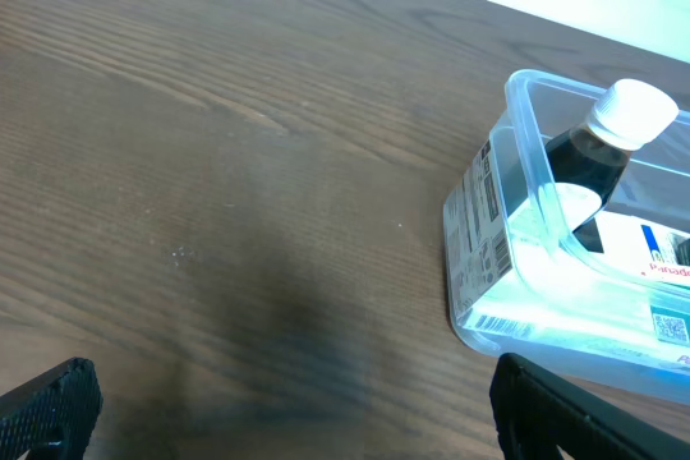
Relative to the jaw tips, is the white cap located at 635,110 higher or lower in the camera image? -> higher
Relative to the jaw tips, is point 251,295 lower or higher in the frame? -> higher
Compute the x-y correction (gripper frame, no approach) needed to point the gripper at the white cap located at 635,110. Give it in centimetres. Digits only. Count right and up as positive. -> +16.2, +3.9
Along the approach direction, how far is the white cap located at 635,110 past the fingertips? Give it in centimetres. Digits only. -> 12.5
